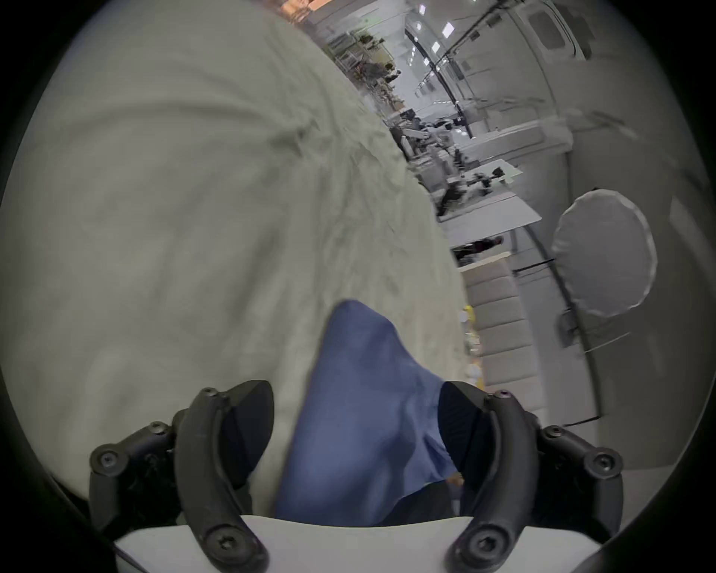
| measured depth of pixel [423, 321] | 0.350 m |
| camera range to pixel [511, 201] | 2.758 m |
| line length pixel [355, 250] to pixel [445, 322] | 0.407 m |
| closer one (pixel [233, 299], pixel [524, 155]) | pixel [233, 299] |
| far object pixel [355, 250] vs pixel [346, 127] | pixel [346, 127] |
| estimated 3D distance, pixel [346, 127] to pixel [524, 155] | 7.010 m |
